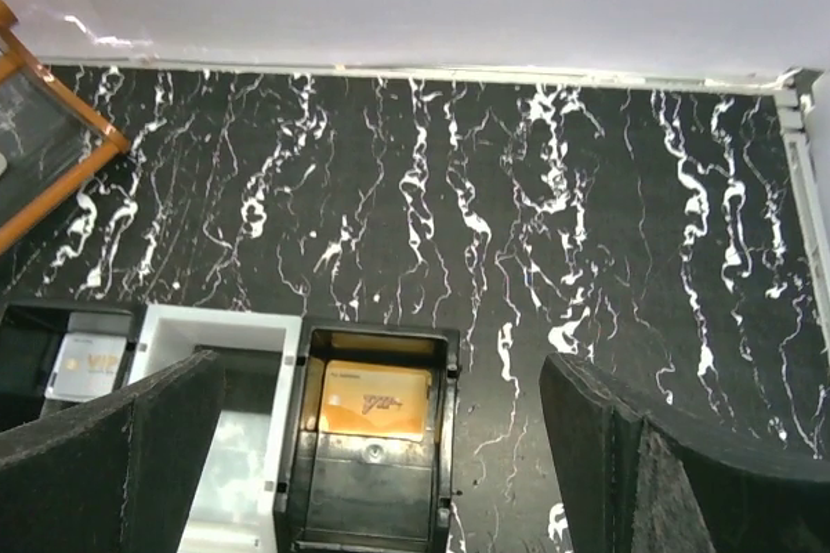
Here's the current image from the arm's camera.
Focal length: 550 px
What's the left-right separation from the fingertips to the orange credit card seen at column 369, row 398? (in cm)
About 2.5 centimeters to the left.
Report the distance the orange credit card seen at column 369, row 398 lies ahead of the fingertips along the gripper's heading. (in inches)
5.7 inches along the approach axis.
